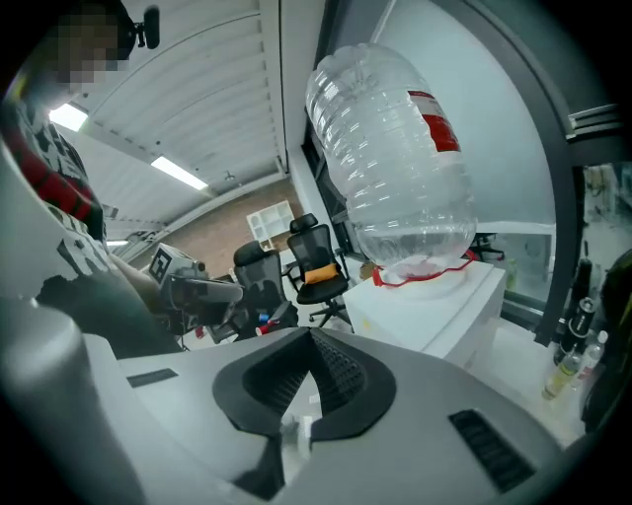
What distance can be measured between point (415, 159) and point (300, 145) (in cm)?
291.9

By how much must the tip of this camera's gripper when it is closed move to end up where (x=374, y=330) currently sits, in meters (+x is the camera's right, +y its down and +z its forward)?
(0.119, 0.091, 0.140)

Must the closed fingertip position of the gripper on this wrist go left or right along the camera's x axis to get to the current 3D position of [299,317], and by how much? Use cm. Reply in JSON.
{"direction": "left", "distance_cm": 18.9}

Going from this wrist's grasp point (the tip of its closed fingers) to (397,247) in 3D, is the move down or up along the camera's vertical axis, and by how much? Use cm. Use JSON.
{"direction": "up", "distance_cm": 6.3}

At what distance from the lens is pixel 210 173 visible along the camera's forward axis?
234.2 centimetres

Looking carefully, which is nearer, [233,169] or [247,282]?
[247,282]

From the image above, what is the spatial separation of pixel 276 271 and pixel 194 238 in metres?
3.413

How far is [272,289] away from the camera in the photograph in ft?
4.028

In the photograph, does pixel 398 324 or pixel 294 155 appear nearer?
pixel 398 324

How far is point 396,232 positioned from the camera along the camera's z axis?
0.201m

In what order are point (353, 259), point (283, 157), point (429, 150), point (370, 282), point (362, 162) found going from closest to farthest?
point (429, 150)
point (362, 162)
point (370, 282)
point (353, 259)
point (283, 157)

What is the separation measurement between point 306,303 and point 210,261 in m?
3.194

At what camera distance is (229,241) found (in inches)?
130.34

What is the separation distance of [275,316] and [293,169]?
2.671 meters

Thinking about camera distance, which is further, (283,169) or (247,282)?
(283,169)

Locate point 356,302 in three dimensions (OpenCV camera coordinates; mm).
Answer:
(99, 114, 329)

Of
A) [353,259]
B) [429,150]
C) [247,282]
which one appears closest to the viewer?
[429,150]

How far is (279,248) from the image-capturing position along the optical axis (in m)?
3.405

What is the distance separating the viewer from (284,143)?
2208 millimetres

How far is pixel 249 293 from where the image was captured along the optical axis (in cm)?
128.4

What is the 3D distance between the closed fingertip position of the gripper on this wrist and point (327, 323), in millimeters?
1660

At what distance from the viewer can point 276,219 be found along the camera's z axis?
3242 mm

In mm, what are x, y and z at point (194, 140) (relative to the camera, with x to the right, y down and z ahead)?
(-1678, -1578, 1429)

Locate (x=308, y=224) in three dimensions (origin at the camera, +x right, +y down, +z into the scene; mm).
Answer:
(-69, -344, 1738)

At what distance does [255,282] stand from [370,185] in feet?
4.212

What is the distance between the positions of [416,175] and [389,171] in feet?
0.112

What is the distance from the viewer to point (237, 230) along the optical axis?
10.891 ft
